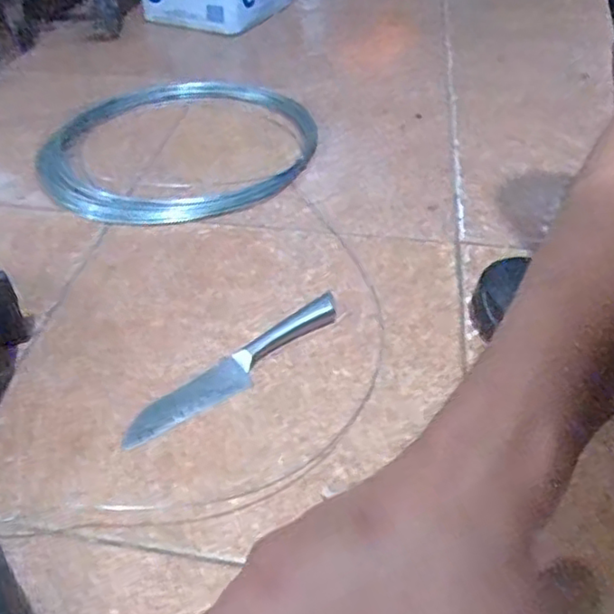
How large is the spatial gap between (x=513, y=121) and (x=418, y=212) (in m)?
0.304

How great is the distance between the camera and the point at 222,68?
1.251 meters

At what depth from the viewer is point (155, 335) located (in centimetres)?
60.9

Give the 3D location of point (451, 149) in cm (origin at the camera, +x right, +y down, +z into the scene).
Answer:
(19.8, -21.7, 88.9)

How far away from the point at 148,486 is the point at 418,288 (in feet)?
1.092

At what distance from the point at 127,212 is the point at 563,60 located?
847mm

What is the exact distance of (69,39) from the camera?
1203 mm

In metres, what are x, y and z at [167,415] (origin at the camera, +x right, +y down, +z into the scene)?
(-0.118, 0.091, 0.535)

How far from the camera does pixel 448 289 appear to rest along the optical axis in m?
0.663

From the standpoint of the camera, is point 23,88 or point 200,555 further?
point 23,88

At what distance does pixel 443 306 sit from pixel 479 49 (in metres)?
0.728

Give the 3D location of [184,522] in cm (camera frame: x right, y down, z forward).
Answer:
(-8.9, 15.7, 46.5)

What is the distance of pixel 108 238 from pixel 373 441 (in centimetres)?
39.8

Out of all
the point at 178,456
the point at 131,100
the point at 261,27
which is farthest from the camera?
the point at 261,27

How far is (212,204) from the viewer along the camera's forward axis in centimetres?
76.1

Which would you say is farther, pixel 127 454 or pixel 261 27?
pixel 261 27

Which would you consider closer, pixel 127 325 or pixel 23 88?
pixel 127 325

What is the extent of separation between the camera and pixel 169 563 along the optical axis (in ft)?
1.445

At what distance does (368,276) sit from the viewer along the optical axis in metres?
0.673

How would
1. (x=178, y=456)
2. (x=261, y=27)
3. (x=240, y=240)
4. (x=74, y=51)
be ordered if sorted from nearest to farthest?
(x=178, y=456) < (x=240, y=240) < (x=74, y=51) < (x=261, y=27)

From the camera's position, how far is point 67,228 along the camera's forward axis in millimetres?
753

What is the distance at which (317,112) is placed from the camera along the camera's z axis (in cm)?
97.2

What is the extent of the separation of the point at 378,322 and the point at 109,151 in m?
0.483
